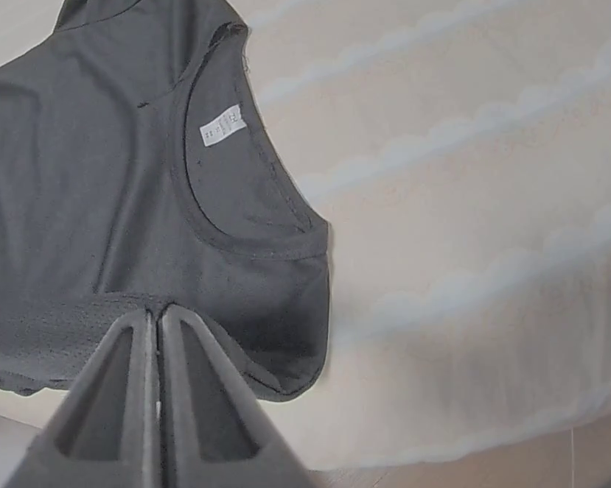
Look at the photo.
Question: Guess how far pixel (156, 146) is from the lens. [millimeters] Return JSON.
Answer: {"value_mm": 250}

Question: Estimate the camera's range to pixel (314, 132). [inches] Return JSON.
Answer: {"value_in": 9.3}

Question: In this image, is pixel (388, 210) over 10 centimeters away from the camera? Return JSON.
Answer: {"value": true}

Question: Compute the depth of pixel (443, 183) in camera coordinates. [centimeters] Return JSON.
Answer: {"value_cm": 20.9}

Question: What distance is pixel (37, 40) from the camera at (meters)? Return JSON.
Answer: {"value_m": 0.340}

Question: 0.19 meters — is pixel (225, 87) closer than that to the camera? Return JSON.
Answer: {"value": false}

